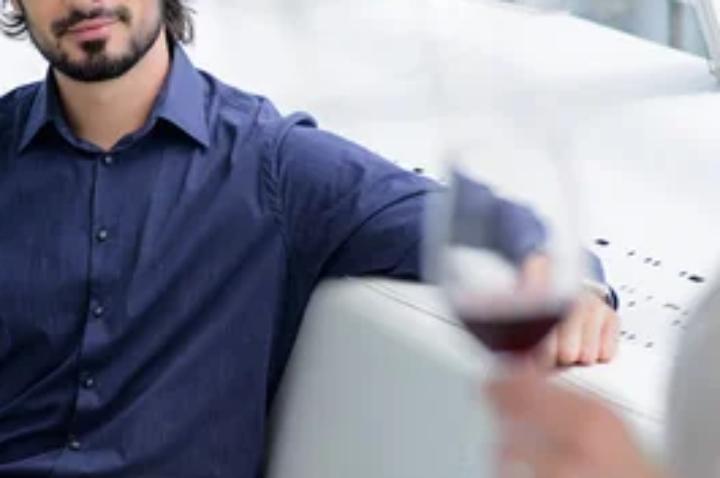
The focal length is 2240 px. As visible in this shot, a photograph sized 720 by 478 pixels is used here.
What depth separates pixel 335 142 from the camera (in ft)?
9.43

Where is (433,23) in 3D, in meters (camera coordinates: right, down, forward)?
(0.29, -0.84, 8.75)

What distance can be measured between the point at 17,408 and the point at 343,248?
468mm

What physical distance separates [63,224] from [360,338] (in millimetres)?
456

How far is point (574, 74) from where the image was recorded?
7.56 metres

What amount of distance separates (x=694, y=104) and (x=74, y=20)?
4.15 m

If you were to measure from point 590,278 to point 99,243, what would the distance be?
2.12ft

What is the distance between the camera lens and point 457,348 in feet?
8.30

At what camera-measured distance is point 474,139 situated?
1.44 meters

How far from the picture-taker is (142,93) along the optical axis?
2.94 m

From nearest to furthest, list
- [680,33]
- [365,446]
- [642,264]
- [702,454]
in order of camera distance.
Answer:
[702,454] → [365,446] → [642,264] → [680,33]

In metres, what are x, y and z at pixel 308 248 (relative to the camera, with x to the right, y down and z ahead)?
(-0.07, 0.01, 2.83)

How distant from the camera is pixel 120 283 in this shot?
285 cm

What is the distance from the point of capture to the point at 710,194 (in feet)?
17.9

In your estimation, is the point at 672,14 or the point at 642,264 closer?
the point at 642,264

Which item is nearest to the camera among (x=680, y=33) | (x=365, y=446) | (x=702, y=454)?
(x=702, y=454)

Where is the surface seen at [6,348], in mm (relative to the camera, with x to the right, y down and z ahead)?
(-457, 142, 2892)

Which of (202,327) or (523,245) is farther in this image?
(202,327)

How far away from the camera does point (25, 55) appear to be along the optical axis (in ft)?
22.4

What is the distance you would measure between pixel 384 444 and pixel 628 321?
43.3 inches

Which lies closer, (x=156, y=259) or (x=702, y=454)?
(x=702, y=454)

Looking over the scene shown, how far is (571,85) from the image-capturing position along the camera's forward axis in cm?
731

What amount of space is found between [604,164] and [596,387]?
3.53m
